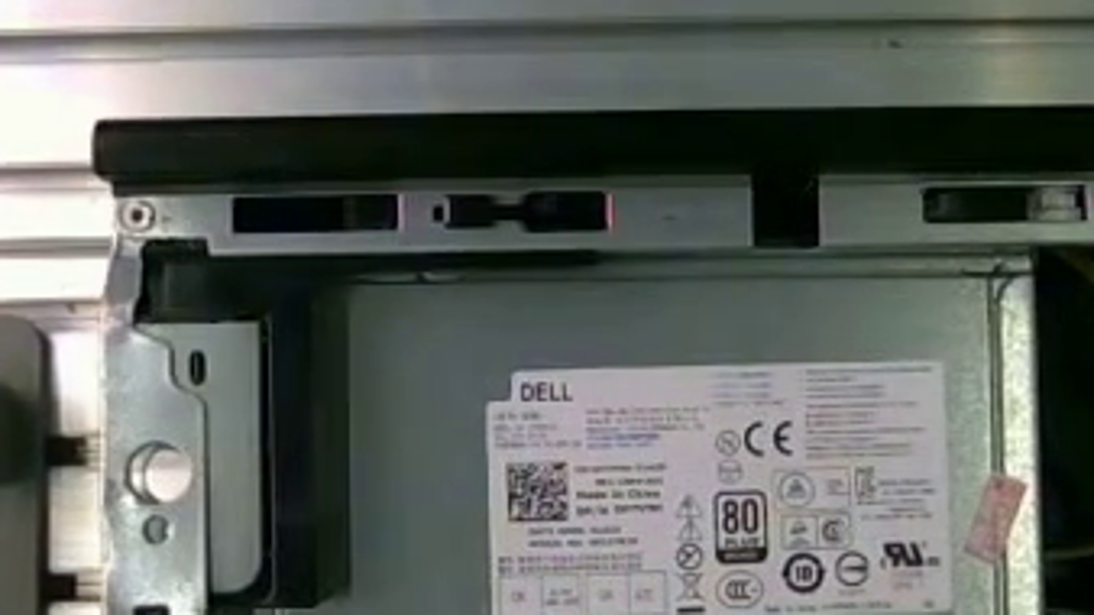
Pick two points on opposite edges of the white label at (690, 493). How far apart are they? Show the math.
Actual size: about 7.7 cm
Edges: (488, 499), (948, 486)
Size in the image = sqrt((948 - 488)^2 + (499 - 486)^2) = 460 px
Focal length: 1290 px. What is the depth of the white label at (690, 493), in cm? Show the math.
Distance from the camera = focal length * actual size / size in the image = 1290 * 7.7 / 460 = 21.6 cm
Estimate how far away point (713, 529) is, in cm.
21.6
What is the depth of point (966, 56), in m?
0.377
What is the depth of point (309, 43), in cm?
37.8
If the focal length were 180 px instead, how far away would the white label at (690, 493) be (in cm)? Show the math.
Distance from the camera = focal length * actual size / size in the image = 180 * 7.7 / 460 = 3.0 cm
